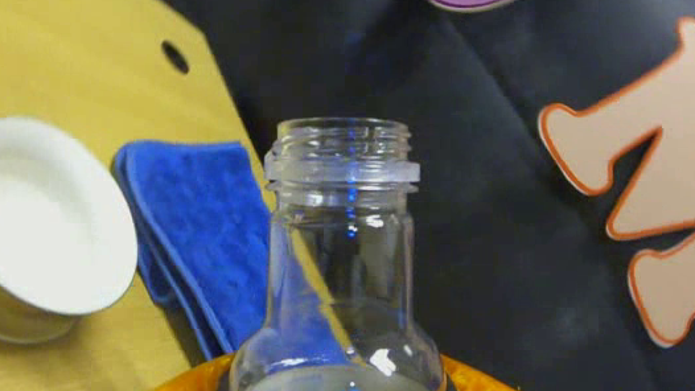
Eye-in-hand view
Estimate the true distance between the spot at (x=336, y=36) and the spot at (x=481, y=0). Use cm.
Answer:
~21.5 centimeters
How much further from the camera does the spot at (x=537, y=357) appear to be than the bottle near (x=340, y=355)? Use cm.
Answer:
~32.4 centimeters
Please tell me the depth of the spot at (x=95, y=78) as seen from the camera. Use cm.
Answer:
~32.7 centimeters
